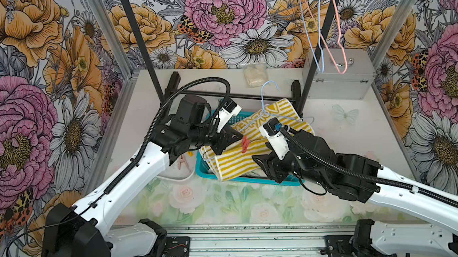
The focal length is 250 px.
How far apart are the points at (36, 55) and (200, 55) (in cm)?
63.5
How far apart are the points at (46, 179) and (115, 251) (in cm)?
41.0
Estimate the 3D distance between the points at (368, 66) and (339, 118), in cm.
24.6
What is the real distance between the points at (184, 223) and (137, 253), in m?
0.223
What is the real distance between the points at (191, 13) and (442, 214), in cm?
97.2
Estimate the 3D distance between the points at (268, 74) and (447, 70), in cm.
67.4
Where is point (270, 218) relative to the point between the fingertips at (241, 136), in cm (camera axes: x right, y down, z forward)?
9.4, 27.5, 6.3
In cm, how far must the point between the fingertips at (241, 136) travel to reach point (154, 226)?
33.3
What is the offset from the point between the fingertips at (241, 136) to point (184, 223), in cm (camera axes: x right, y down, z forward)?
-17.9, 28.7, 5.2
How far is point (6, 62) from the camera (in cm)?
61.7
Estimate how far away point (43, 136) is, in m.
0.736
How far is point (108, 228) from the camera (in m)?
0.435
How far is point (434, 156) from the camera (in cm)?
87.9
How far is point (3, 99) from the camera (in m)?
0.610
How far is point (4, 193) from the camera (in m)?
0.610
